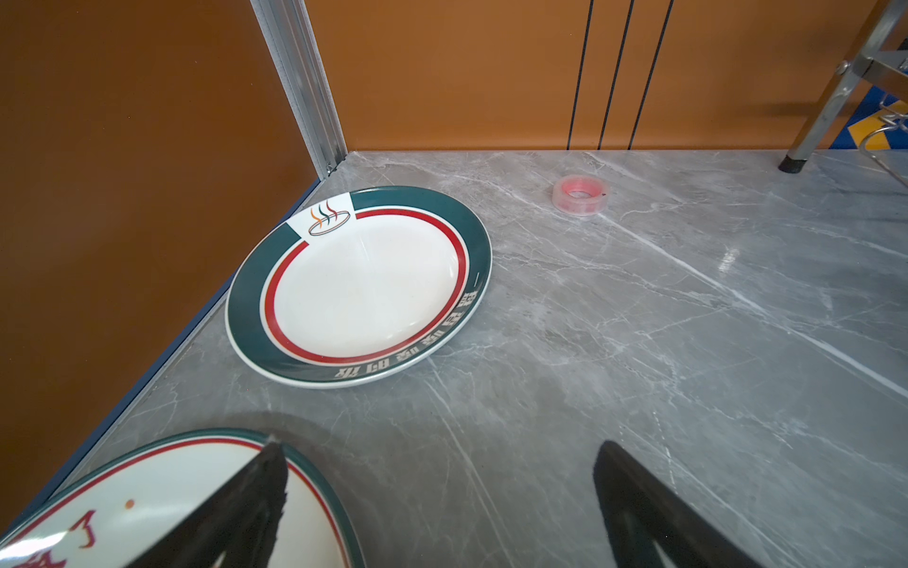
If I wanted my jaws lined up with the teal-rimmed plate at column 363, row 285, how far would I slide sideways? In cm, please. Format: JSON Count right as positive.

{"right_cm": -6.1}

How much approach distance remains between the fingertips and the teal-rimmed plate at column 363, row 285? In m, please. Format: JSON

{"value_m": 0.166}

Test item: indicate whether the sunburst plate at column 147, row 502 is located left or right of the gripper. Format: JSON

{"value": "left"}

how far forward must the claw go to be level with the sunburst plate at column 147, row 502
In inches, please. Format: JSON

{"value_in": 1.4}

